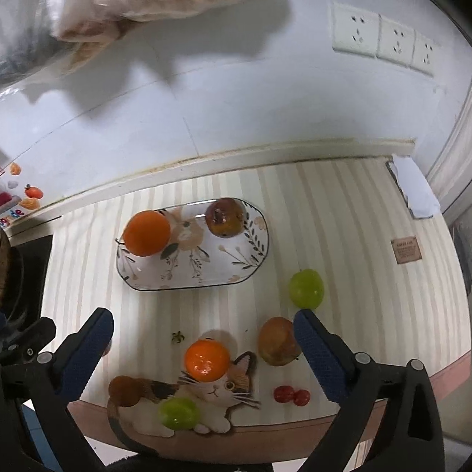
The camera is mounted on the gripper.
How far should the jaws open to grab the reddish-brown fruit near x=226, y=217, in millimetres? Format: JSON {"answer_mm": 62}
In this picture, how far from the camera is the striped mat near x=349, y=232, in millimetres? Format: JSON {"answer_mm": 337}
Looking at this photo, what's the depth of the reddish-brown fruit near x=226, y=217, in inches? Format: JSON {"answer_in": 13.2}
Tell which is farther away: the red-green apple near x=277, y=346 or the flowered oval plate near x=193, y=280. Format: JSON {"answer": "flowered oval plate"}
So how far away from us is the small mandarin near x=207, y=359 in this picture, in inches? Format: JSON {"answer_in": 11.0}
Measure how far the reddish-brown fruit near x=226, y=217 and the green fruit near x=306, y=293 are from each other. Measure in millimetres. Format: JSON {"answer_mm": 163}
